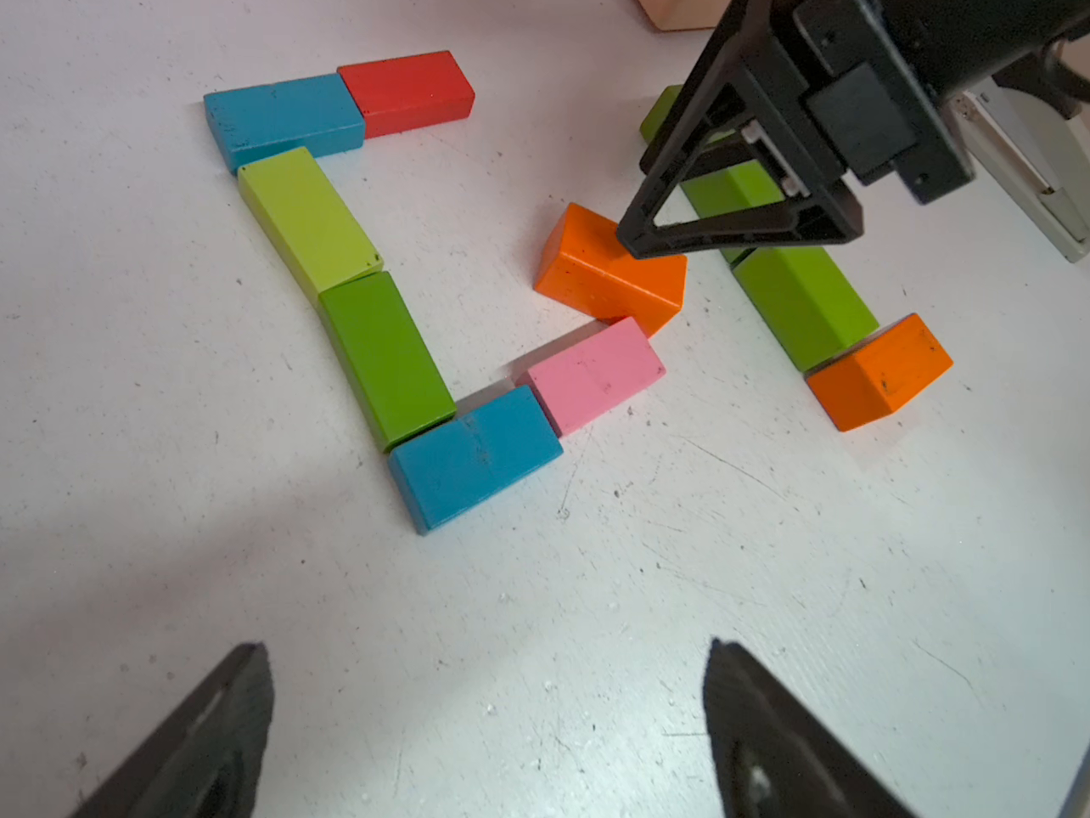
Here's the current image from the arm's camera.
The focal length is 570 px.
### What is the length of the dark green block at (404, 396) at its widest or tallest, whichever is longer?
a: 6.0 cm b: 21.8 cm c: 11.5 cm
a

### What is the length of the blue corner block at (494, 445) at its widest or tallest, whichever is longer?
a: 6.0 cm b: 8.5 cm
a

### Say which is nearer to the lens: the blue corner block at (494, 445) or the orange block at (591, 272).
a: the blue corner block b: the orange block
a

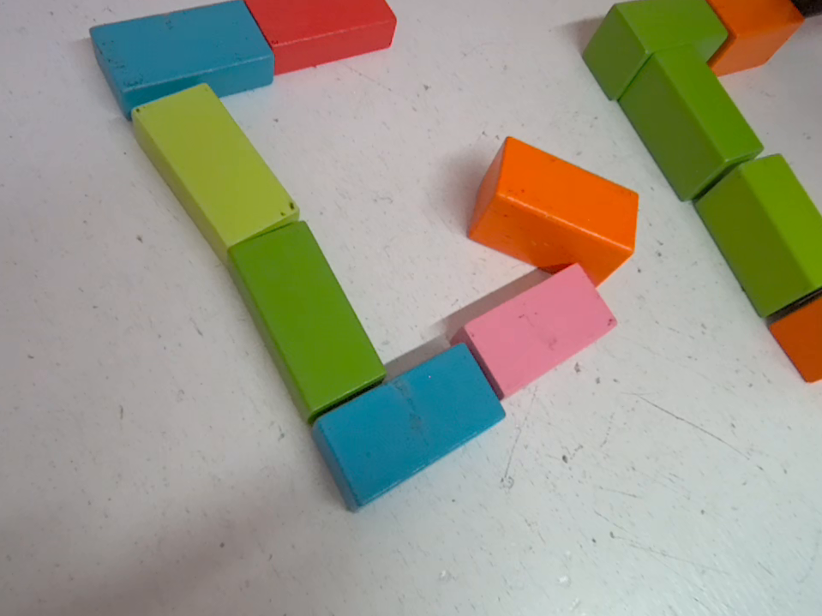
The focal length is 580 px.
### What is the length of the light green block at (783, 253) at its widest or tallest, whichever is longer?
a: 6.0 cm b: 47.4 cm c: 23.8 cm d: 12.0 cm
a

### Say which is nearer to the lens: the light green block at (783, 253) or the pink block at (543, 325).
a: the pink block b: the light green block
a

